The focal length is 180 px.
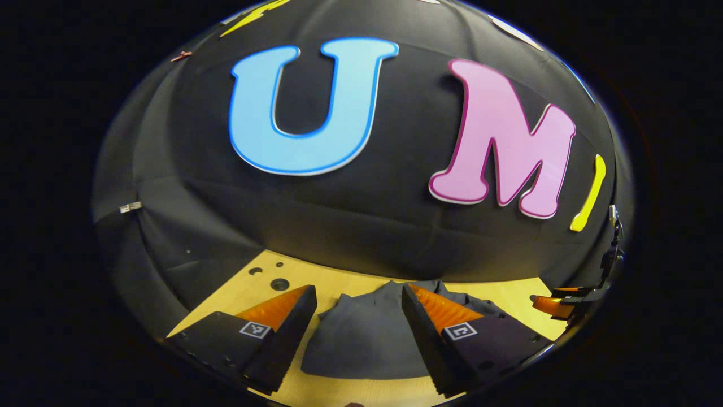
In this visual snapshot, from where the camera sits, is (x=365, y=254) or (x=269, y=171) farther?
(x=365, y=254)

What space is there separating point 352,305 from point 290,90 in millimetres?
526

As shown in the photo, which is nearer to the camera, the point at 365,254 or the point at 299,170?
the point at 299,170

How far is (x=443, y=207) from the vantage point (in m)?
0.308

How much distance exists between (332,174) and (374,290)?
0.360 metres

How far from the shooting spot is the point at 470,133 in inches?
8.97

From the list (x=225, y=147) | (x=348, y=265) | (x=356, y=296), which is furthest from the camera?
(x=348, y=265)

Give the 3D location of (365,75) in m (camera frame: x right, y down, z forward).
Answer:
(0.006, -0.233, 0.209)

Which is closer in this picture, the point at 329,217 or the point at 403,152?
the point at 403,152

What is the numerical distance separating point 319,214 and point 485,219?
1.123ft

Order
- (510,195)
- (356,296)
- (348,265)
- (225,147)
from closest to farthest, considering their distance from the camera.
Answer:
(510,195) < (225,147) < (356,296) < (348,265)

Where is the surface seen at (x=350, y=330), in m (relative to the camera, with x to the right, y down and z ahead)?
(-0.023, 0.298, 0.304)

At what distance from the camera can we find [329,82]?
0.723 feet

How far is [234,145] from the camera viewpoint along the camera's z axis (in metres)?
0.288

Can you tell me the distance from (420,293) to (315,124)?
296 millimetres

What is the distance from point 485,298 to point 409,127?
22.97 inches

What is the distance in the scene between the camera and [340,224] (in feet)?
1.229

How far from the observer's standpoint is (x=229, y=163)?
0.328 metres

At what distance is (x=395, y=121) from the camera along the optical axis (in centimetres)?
24.5

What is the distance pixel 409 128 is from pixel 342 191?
17.1 centimetres

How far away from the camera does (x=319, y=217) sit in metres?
0.373

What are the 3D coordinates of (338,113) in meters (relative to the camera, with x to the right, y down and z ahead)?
(-0.036, -0.168, 0.249)

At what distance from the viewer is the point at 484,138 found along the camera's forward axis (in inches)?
8.87
